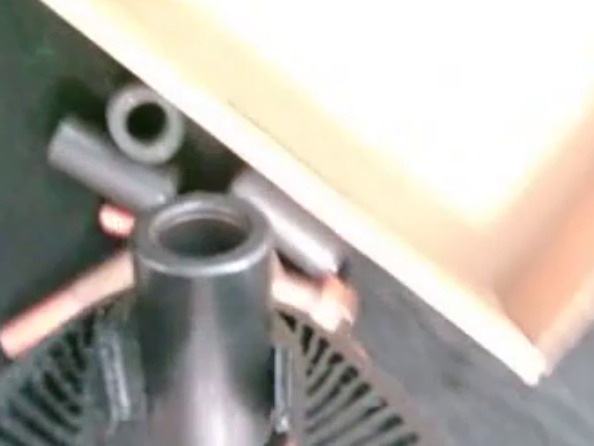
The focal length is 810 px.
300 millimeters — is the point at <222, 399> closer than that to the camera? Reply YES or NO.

YES.

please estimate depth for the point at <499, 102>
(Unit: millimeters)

About 246 millimeters.

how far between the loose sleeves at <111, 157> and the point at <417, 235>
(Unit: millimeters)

About 94 millimeters.

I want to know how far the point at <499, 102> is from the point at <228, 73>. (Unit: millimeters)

About 81 millimeters.

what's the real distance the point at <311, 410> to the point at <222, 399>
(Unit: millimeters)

About 20 millimeters.

